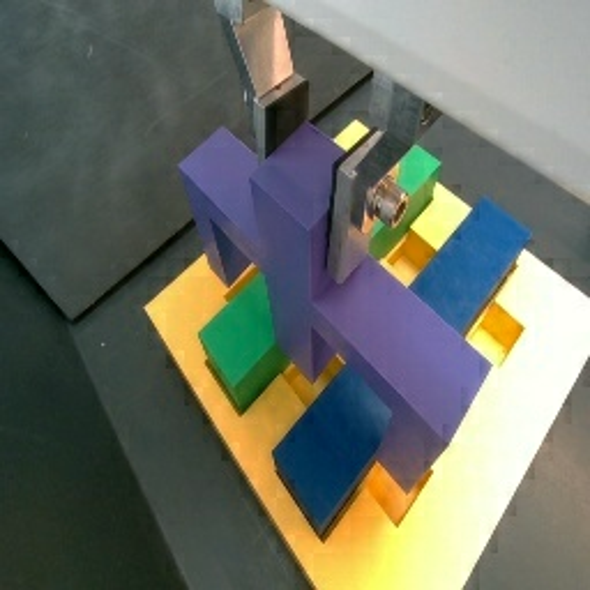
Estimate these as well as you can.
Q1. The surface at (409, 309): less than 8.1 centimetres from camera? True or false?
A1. False

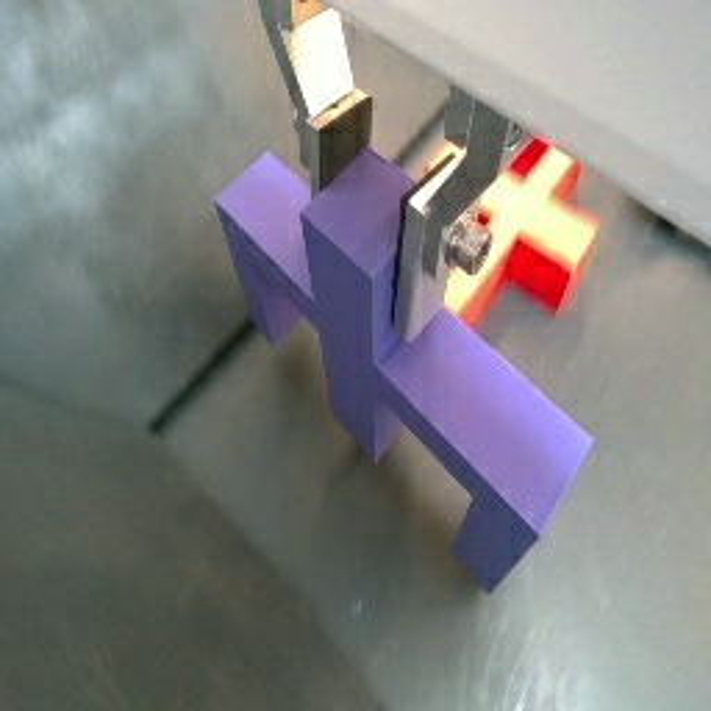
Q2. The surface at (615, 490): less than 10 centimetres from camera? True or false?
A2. False

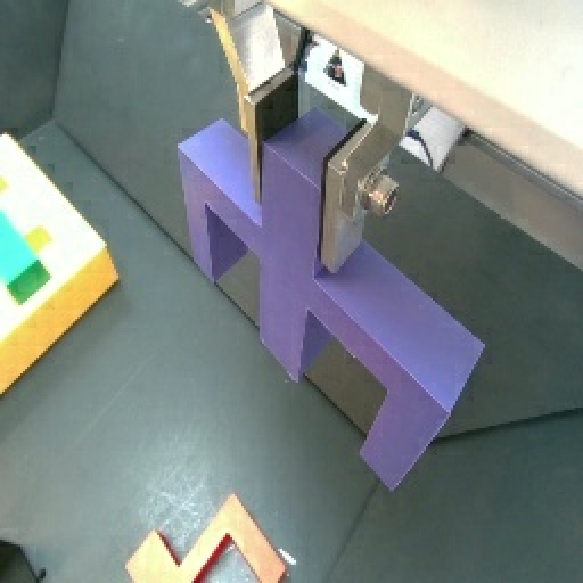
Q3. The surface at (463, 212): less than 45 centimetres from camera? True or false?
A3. True

